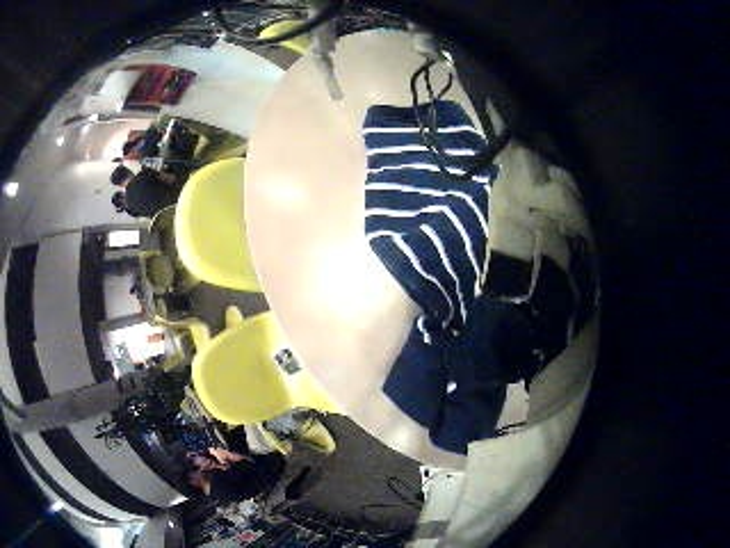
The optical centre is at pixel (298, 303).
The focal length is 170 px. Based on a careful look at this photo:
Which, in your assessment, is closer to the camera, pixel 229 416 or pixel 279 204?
pixel 279 204

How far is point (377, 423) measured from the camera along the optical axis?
0.672 feet

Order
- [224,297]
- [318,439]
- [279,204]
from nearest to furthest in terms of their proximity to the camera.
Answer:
[279,204] → [318,439] → [224,297]

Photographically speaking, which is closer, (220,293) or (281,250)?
(281,250)

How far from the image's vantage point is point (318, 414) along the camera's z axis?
1.315 meters

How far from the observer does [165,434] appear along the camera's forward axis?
2.237 m

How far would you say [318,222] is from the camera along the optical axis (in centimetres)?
21.5

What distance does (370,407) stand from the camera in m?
0.210

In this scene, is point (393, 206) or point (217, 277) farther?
point (217, 277)

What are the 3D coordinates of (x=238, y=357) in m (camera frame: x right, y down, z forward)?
(-0.257, 0.237, 0.714)

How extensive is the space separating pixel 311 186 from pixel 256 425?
1523mm

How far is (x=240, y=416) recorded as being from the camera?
0.629 metres

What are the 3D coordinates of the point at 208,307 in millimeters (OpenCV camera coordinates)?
(-1291, 47, 2343)

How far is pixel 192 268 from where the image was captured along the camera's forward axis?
15.97 inches

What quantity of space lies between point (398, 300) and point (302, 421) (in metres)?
1.293

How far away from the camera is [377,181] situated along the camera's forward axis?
14.7 centimetres

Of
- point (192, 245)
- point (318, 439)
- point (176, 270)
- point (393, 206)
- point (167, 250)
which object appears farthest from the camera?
point (167, 250)

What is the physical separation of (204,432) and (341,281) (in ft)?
5.627

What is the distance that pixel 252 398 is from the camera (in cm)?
69.7

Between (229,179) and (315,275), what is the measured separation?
1.438 ft

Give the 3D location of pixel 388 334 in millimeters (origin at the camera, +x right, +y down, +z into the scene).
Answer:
(108, 36, 183)

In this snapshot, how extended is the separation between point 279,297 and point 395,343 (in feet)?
0.617

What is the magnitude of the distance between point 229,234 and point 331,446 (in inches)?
66.23
